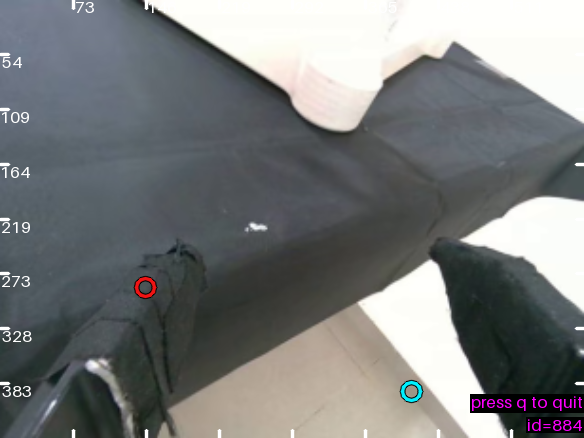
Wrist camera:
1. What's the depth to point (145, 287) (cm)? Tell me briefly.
Roughly 7.2 centimeters.
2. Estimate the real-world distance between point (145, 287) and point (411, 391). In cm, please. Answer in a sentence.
My estimate is 97.1 centimeters.
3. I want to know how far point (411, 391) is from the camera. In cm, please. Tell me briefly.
Around 89.6 centimeters.
